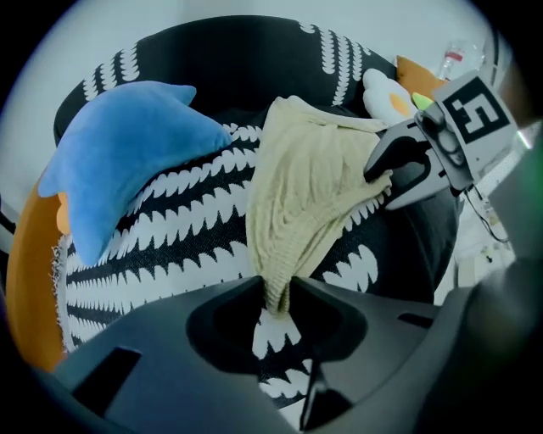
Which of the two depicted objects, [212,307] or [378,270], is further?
[378,270]

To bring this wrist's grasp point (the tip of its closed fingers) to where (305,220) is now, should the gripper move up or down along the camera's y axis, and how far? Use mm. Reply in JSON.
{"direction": "up", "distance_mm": 49}

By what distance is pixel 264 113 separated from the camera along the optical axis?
0.793 feet

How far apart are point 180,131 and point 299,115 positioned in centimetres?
23.8

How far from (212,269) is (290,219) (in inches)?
3.23

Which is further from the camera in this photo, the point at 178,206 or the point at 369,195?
the point at 369,195

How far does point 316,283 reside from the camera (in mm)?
80

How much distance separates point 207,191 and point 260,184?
0.063 m

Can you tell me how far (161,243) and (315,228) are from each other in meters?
0.152

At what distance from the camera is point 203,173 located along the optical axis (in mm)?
149

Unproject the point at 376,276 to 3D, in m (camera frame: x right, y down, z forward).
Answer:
(0.112, 0.066, 0.108)

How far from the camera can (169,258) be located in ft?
0.320

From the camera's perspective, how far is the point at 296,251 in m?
0.105

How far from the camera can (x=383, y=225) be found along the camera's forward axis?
13.7 cm

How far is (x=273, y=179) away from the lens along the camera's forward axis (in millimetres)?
126

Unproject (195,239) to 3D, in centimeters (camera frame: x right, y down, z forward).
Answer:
(-7.3, 2.2, 10.9)

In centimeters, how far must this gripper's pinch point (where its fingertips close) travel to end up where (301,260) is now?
2.2

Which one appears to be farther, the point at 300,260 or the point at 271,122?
the point at 271,122

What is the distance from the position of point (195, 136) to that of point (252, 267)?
18.0 centimetres

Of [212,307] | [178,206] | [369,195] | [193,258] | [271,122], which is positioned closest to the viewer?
[212,307]

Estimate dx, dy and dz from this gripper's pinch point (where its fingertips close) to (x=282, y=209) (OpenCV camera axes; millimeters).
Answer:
(2, -59, 9)

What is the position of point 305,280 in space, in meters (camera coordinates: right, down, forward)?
(0.024, 0.047, 0.087)

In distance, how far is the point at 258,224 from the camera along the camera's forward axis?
11.5 centimetres

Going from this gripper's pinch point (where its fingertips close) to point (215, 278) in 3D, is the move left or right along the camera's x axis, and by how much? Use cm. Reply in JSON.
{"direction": "left", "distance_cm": 5.6}

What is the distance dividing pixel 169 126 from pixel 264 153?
132 mm

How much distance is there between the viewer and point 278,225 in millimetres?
115

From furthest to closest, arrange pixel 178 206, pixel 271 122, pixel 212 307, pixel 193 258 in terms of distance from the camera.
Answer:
pixel 271 122 → pixel 178 206 → pixel 193 258 → pixel 212 307
